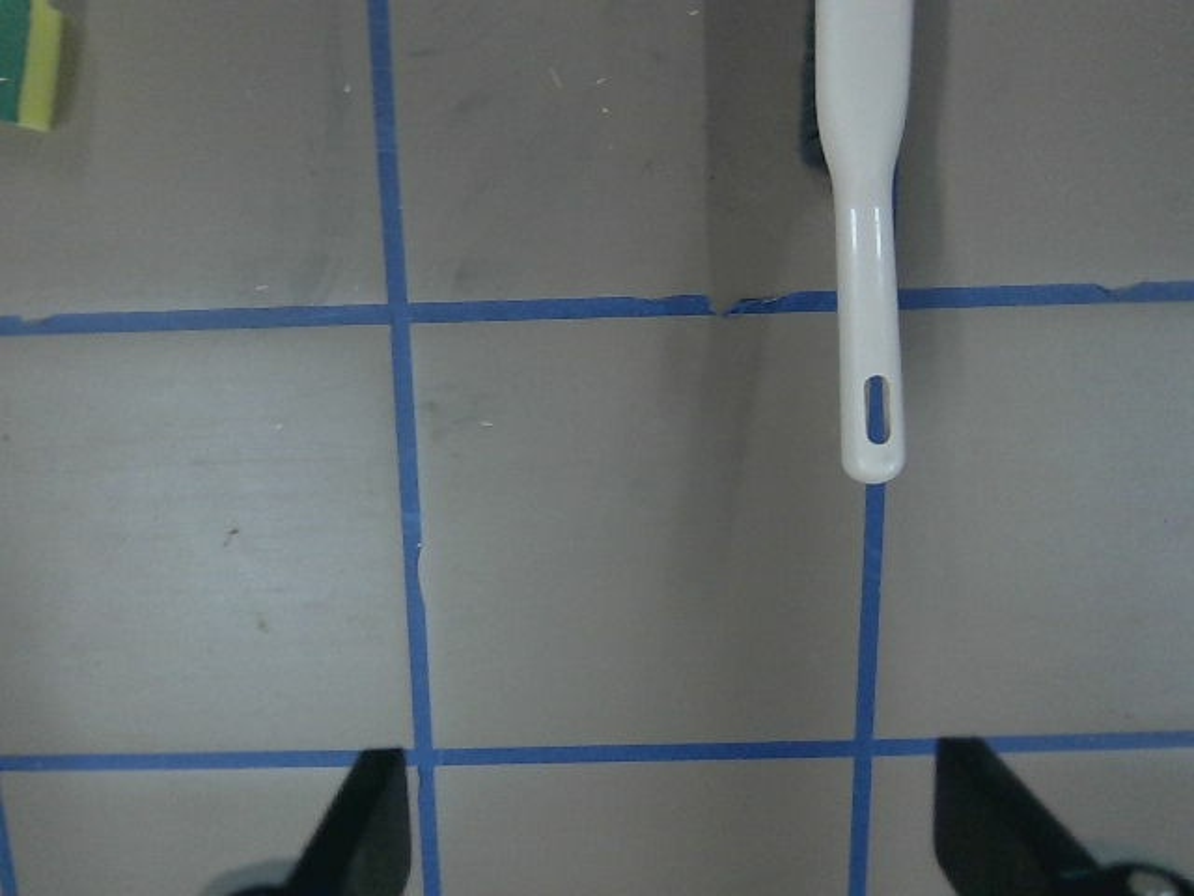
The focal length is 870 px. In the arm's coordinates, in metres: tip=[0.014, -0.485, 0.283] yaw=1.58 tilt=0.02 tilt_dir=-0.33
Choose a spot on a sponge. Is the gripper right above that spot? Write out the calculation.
Sponge: at (34, 36)
Where the gripper would land: (633, 494)
Gap right in the image ≈ -0.267 m
Gap up in the image ≈ 0.223 m
Image right, in the arm's axes = (cos(yaw), sin(yaw)) = (cos(1.58), sin(1.58)) = (-0.009, 1.000)
Image up, in the arm's axes = (-sin(yaw), cos(yaw)) = (-1.000, -0.009)
Move = gap right · image right + gap up · image up = -0.267 · (-0.009, 1.000) + 0.223 · (-1.000, -0.009) = (-0.221, -0.269) m
New position = tip + move = (0.014, -0.485) + (-0.221, -0.269) = (-0.207, -0.754) m
Distance to move = √((-0.221)² + (-0.269)²) = 0.348 m
Lined up (within 0.02 m)? 0.348 ≥ 0.02, so no
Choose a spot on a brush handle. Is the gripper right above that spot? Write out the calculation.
Brush handle: at (864, 36)
Where the gripper would land: (633, 494)
Gap right in the image ≈ 0.098 m
Gap up in the image ≈ 0.199 m
Image right, in the arm's axes = (cos(yaw), sin(yaw)) = (cos(1.58), sin(1.58)) = (-0.009, 1.000)
Image up, in the arm's axes = (-sin(yaw), cos(yaw)) = (-1.000, -0.009)
Move = gap right · image right + gap up · image up = 0.098 · (-0.009, 1.000) + 0.199 · (-1.000, -0.009) = (-0.200, 0.096) m
New position = tip + move = (0.014, -0.485) + (-0.200, 0.096) = (-0.186, -0.389) m
Distance to move = √((-0.200)² + 0.096²) = 0.222 m
Lined up (within 0.02 m)? 0.222 ≥ 0.02, so no
